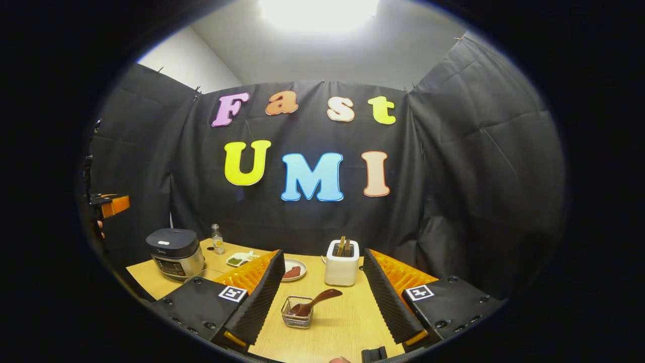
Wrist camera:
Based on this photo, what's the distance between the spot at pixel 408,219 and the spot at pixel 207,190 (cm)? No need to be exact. Looks like 132 cm.
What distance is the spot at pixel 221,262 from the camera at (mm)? 618 mm.
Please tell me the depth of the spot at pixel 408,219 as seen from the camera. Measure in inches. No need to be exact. Roughly 34 in from the viewpoint.
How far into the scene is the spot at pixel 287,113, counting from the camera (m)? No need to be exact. It's roughly 0.94 m from the lens.
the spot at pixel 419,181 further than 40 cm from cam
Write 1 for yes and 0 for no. 1
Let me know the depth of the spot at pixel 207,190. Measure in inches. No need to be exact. Approximately 35 in.
